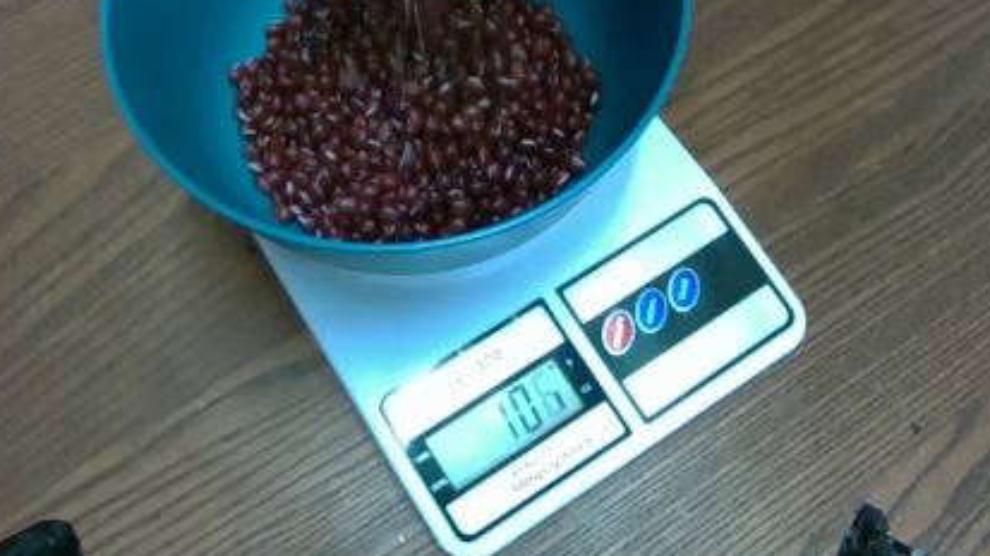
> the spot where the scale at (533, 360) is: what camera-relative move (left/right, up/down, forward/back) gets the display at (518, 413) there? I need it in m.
right: 0.005 m, up: 0.017 m and forward: 0.004 m
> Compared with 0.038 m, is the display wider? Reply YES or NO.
NO
